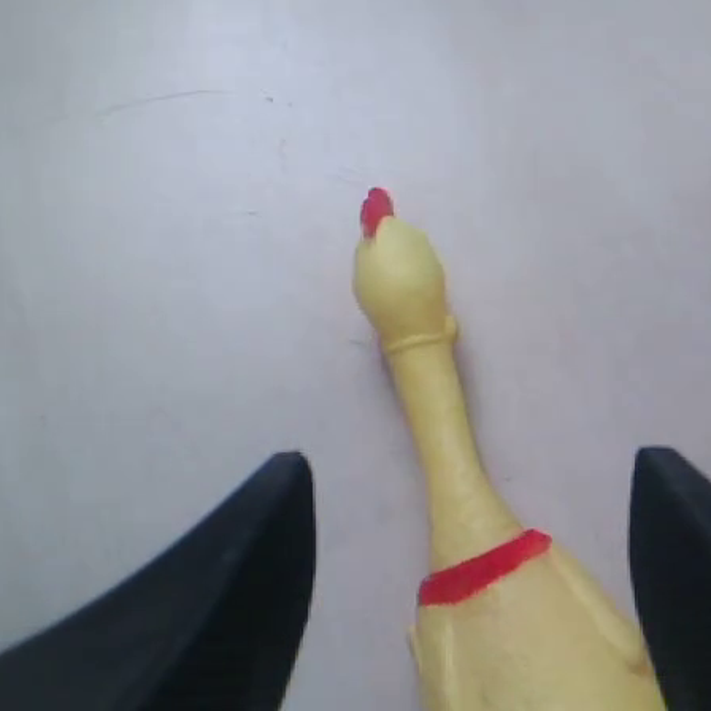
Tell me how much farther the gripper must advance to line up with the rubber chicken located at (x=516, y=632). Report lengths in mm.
108
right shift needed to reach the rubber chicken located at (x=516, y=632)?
yes
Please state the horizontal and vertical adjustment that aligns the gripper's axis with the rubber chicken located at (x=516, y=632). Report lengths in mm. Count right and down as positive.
16, 127
